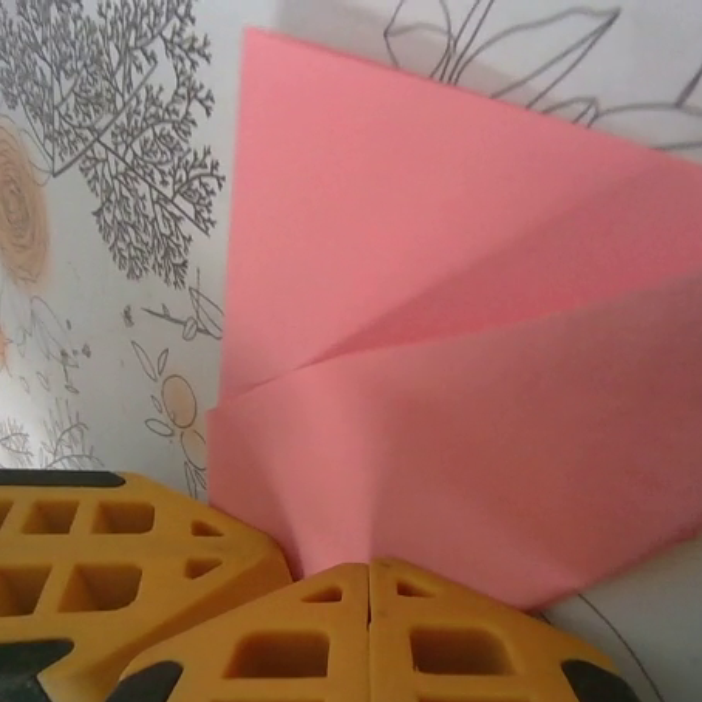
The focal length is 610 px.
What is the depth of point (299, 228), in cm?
8.2
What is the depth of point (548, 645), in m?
0.066
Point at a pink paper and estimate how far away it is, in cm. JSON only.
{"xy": [531, 344], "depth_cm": 6.4}
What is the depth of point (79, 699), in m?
0.076
